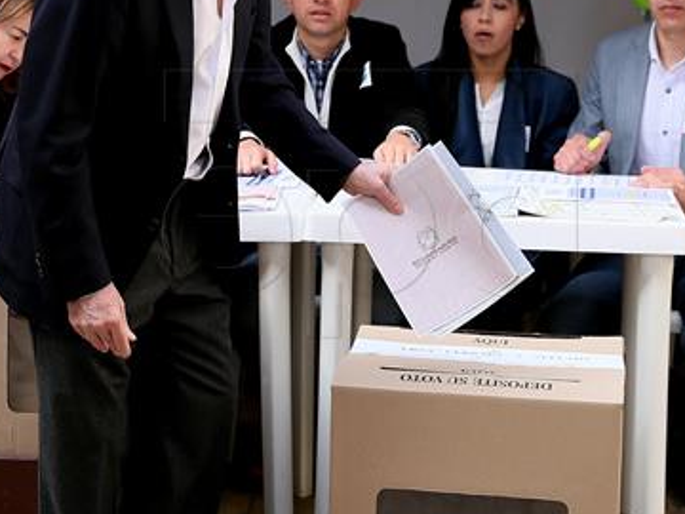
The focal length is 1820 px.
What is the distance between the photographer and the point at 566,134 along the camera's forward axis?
14.3 ft

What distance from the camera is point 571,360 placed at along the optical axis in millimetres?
3146

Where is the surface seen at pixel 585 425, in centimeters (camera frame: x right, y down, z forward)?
(39, 27, 296)

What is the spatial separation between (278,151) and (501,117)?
129cm

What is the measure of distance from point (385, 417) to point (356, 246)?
0.76 m

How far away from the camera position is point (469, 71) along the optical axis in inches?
173

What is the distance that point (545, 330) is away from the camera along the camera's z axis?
422 centimetres

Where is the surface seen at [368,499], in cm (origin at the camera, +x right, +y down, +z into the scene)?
(4, 40, 304)

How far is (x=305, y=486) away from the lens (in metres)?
4.19

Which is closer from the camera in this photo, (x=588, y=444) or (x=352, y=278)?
(x=588, y=444)

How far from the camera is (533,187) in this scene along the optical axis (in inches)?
150

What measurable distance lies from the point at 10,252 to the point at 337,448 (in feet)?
2.08

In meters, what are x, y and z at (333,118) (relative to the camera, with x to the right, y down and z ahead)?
(-0.02, -0.32, 4.27)

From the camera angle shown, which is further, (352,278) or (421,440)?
(352,278)

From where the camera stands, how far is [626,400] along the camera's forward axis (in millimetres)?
3731

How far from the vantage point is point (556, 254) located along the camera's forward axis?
444 cm

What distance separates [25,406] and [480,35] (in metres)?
1.56

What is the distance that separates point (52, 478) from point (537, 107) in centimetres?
181

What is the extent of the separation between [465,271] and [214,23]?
0.58 metres

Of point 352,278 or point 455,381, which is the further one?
point 352,278

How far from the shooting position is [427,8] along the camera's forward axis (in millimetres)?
5979
